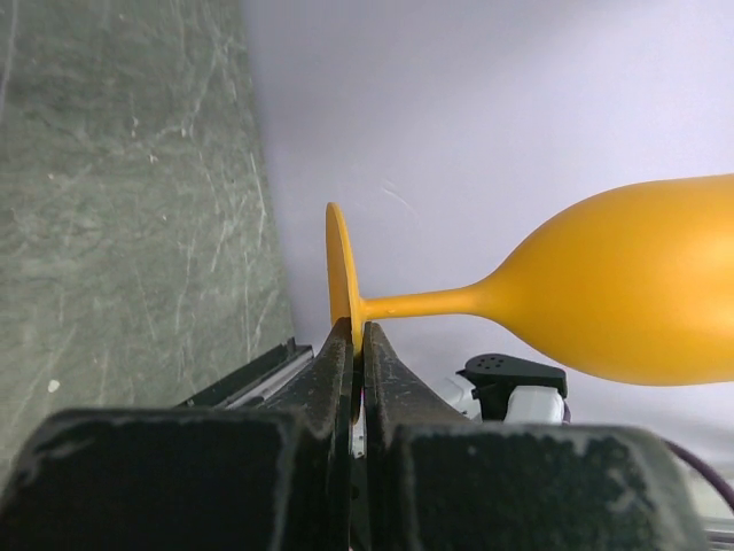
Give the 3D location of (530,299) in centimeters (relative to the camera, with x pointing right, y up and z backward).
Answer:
(5.6, -0.7, -15.3)

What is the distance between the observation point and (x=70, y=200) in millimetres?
406

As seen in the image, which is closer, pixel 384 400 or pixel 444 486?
pixel 444 486

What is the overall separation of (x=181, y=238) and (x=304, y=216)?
0.28 metres

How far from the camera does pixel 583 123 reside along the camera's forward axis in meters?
0.65

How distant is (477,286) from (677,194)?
7.5cm

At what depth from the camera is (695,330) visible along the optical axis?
138mm

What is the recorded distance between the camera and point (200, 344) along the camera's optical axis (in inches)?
21.71

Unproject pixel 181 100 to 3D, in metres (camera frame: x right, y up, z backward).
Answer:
(-0.234, 0.226, -0.567)

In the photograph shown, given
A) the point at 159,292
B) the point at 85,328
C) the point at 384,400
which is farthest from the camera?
the point at 159,292

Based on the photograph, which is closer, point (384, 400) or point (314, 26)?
point (384, 400)

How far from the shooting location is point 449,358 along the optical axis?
0.76 m

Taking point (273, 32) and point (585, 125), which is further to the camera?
point (273, 32)

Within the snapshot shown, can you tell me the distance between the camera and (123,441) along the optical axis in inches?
1.48

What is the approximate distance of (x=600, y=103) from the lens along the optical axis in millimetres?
636

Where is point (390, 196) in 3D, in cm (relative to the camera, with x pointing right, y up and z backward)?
(4.1, 13.5, -74.4)

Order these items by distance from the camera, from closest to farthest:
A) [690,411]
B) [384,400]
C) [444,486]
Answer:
[444,486] < [384,400] < [690,411]

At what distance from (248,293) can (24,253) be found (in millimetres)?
319

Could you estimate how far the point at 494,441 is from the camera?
0.04 m

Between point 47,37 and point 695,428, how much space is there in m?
0.98

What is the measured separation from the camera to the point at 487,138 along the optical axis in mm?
686

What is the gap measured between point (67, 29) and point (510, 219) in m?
0.59

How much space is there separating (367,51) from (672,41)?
43.2cm
